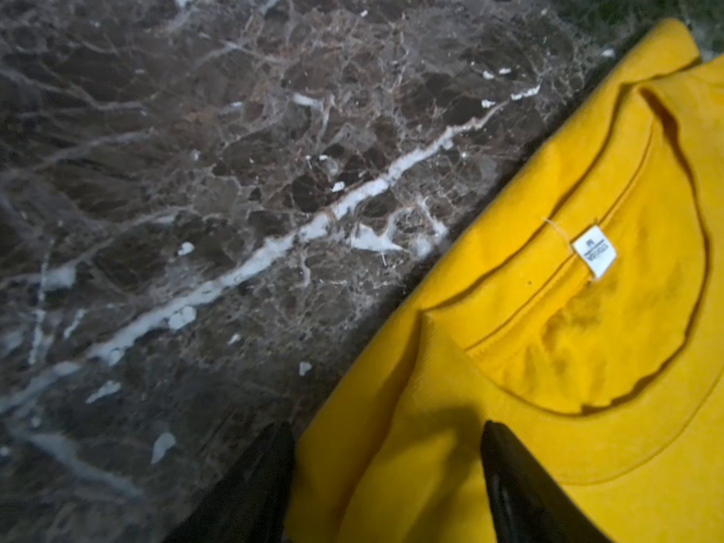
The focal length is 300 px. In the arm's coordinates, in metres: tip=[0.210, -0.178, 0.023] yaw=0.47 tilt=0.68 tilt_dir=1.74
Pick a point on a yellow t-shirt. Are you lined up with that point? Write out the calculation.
Yellow t-shirt: pixel (652, 374)
Where the gripper would land if it went straight down: (387, 435)
Offset right in the picture ≈ 0.105 m
Offset up in the picture ≈ 0.014 m
Picture right, in the arm's axes = (cos(yaw), sin(yaw)) = (cos(0.47), sin(0.47)) = (0.892, 0.453)
Picture up, in the arm's axes = (-sin(yaw), cos(yaw)) = (-0.453, 0.892)
Move = offset right * picture right + offset up * picture up = 0.105 * (0.892, 0.453) + 0.014 * (-0.453, 0.892) = (0.087, 0.060) m
Goal = tip + move = (0.210, -0.178) + (0.087, 0.060) = (0.297, -0.118) m
Length of the move = sqrt(0.087^2 + 0.060^2) = 0.106 m
Lined up (within 0.02 m)? 0.106 >= 0.02, so no
